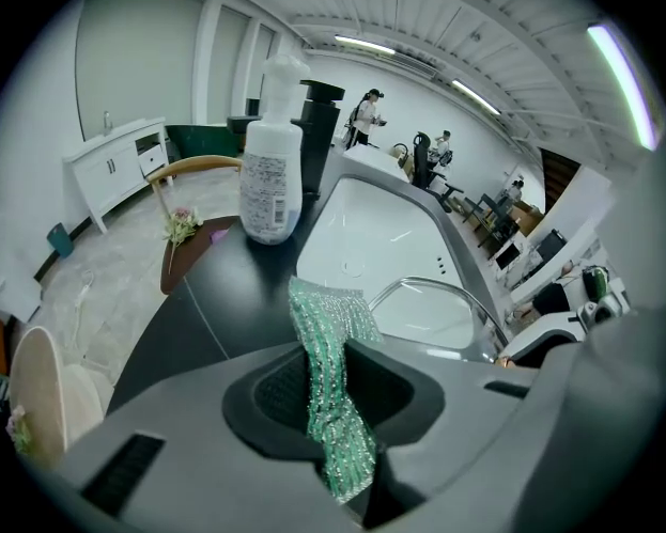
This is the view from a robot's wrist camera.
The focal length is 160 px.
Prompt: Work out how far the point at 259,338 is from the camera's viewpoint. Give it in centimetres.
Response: 12.0 cm from the camera.

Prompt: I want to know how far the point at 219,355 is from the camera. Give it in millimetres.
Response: The point at 219,355 sits about 101 mm away.

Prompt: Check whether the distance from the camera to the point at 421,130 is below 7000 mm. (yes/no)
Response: Yes.

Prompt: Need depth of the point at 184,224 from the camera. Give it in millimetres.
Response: 491 mm or so.

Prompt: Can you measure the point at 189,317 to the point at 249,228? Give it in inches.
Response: Just about 4.2 in.

